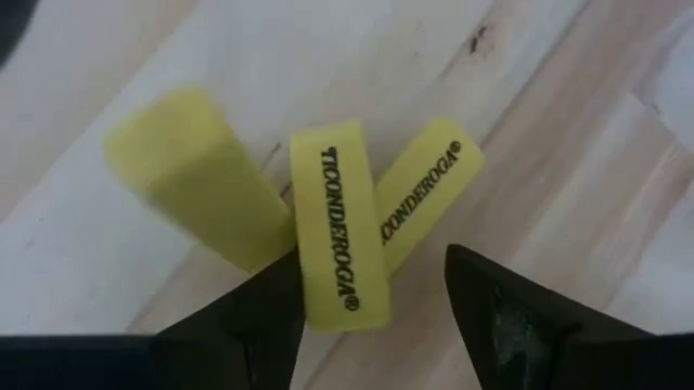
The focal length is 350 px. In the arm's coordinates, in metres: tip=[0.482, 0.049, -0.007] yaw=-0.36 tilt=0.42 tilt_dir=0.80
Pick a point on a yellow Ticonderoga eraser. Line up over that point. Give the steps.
Yellow Ticonderoga eraser: at (341, 247)
Going straight down, the gripper lands at: (381, 259)
Gap right in the picture ≈ -0.015 m
Gap up in the picture ≈ 0.006 m
Picture right, in the arm's axes = (cos(yaw), sin(yaw)) = (cos(-0.36), sin(-0.36)) = (0.936, -0.352)
Picture up, in the arm's axes = (-sin(yaw), cos(yaw)) = (0.352, 0.936)
Move = gap right × picture right + gap up × picture up = -0.015 × (0.936, -0.352) + 0.006 × (0.352, 0.936) = (-0.012, 0.011) m
Goal = tip + move = (0.482, 0.049) + (-0.012, 0.011) = (0.470, 0.060) m
Length of the move = √((-0.012)² + 0.011²) = 0.016 m
Lined up before the move (within 0.02 m)? 0.016 < 0.02, so yes
